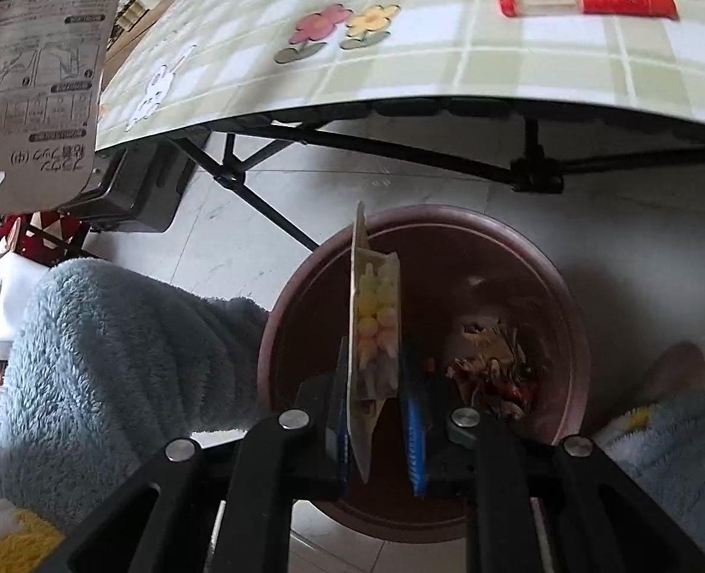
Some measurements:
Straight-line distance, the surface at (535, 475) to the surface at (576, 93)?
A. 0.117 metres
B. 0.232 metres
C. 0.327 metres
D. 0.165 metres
A
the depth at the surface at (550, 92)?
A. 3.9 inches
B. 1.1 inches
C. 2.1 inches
A
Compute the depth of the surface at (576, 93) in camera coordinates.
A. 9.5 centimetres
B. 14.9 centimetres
A
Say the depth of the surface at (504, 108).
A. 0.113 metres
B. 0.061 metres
A
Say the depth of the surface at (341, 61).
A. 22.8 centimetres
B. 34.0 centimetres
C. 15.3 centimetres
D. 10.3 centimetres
C
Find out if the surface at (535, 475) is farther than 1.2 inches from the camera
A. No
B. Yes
B
